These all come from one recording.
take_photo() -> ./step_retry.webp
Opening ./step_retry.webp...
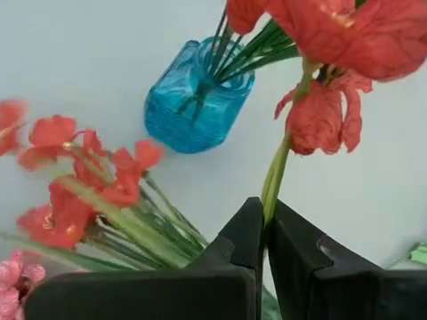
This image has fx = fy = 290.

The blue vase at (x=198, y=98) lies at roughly 8.6 inches from the camera.
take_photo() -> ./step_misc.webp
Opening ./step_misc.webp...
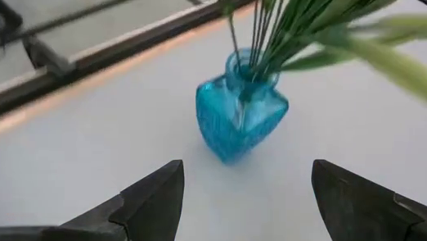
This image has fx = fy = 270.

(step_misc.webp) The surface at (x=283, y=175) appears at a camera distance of 12.2 inches.
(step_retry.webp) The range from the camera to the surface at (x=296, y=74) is 16.2 inches.
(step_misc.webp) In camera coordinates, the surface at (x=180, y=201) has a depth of 3.9 inches.
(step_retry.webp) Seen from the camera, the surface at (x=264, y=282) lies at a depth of 12.3 inches.
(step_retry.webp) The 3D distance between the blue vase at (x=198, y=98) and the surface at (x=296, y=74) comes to 9.8 inches.
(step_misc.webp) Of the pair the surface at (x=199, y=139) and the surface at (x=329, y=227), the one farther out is the surface at (x=199, y=139).
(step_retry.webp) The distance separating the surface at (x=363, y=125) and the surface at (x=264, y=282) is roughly 11.7 inches.
